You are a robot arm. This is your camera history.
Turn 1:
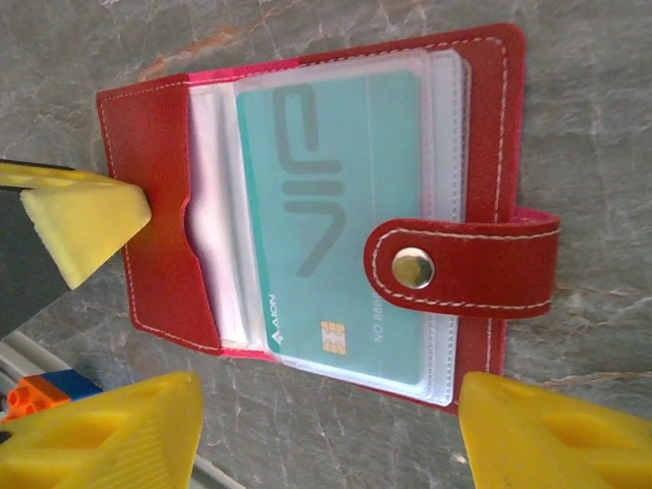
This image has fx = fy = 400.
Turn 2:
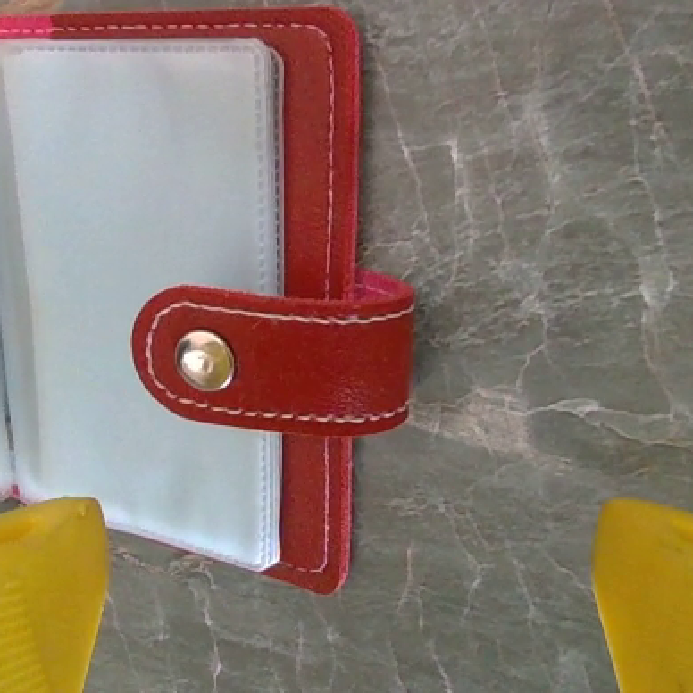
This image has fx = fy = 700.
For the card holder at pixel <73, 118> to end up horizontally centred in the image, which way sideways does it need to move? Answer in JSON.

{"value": "right"}

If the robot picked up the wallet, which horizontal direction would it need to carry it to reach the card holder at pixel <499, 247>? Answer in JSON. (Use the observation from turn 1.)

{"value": "right"}

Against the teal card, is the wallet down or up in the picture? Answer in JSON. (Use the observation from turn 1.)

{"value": "down"}

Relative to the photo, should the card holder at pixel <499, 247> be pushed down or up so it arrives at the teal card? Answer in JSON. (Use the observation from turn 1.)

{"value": "up"}

